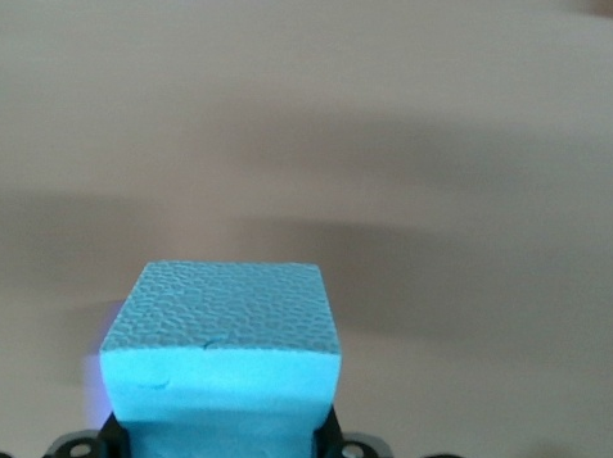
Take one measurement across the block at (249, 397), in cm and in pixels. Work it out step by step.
Real size ≈ 5.7 cm
Opposite edges: (109, 397), (333, 397)
Size in pixels = 333 - 109 = 224 px
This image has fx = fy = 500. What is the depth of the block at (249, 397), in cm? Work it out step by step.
Depth = focal length · real size / size in pixels = 500 · 5.7 / 224 = 12.7 cm
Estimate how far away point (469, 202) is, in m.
0.30
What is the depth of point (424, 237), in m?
0.31
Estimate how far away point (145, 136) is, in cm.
28.6
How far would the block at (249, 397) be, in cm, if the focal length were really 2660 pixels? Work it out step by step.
Depth = focal length · real size / size in pixels = 2660 · 5.7 / 224 = 67.7 cm
